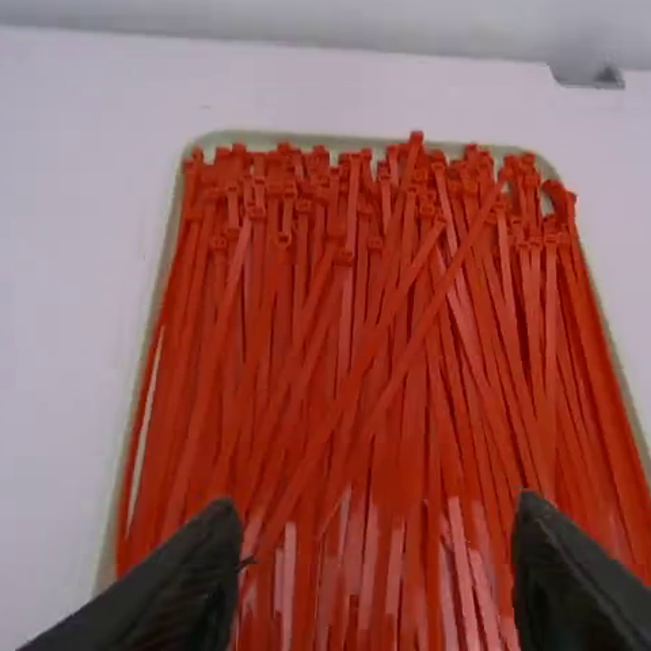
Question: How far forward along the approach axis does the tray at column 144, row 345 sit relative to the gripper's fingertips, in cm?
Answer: 17.1 centimeters

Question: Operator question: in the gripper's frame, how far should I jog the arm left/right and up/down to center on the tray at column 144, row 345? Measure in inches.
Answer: 4.7 inches left, then 2.1 inches down

